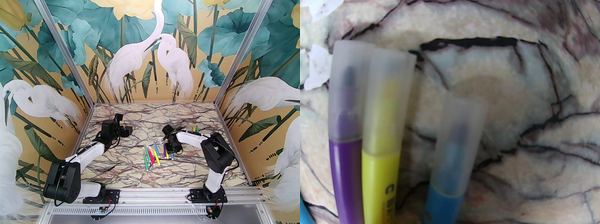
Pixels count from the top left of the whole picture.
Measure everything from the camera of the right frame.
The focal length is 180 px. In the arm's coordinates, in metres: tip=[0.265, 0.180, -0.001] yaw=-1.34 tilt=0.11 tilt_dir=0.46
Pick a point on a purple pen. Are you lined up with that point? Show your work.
Purple pen: at (346, 191)
Spot straight below the gripper: (443, 222)
Gap right in the image: about -0.039 m
Gap up in the image: about 0.032 m
Image right, in the arm's axes = (cos(yaw), sin(yaw)) = (cos(-1.34), sin(-1.34)) = (0.229, -0.973)
Image up, in the arm's axes = (-sin(yaw), cos(yaw)) = (0.973, 0.229)
Move = gap right * image right + gap up * image up = -0.039 * (0.229, -0.973) + 0.032 * (0.973, 0.229) = (0.022, 0.045) m
Target = tip + move = (0.265, 0.180) + (0.022, 0.045) = (0.287, 0.225) m
Length of the move = sqrt(0.022^2 + 0.045^2) = 0.050 m
Lined up (within 0.02 m)? 0.050 >= 0.02, so no
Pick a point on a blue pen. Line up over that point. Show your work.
Blue pen: at (441, 205)
Spot straight below the gripper: (443, 222)
Gap right in the image: about -0.001 m
Gap up in the image: about 0.027 m
Image right, in the arm's axes = (cos(yaw), sin(yaw)) = (cos(-1.34), sin(-1.34)) = (0.229, -0.973)
Image up, in the arm's axes = (-sin(yaw), cos(yaw)) = (0.973, 0.229)
Move = gap right * image right + gap up * image up = -0.001 * (0.229, -0.973) + 0.027 * (0.973, 0.229) = (0.026, 0.007) m
Target = tip + move = (0.265, 0.180) + (0.026, 0.007) = (0.291, 0.187) m
Length of the move = sqrt(0.026^2 + 0.007^2) = 0.027 m
Lined up to begin with (within 0.02 m)? 0.027 >= 0.02, so no
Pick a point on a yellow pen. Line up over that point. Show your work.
Yellow pen: at (380, 186)
Spot straight below the gripper: (443, 222)
Gap right in the image: about -0.024 m
Gap up in the image: about 0.035 m
Image right, in the arm's axes = (cos(yaw), sin(yaw)) = (cos(-1.34), sin(-1.34)) = (0.229, -0.973)
Image up, in the arm's axes = (-sin(yaw), cos(yaw)) = (0.973, 0.229)
Move = gap right * image right + gap up * image up = -0.024 * (0.229, -0.973) + 0.035 * (0.973, 0.229) = (0.029, 0.031) m
Target = tip + move = (0.265, 0.180) + (0.029, 0.031) = (0.294, 0.211) m
Length of the move = sqrt(0.029^2 + 0.031^2) = 0.042 m
Lined up to begin with (within 0.02 m)? 0.042 >= 0.02, so no
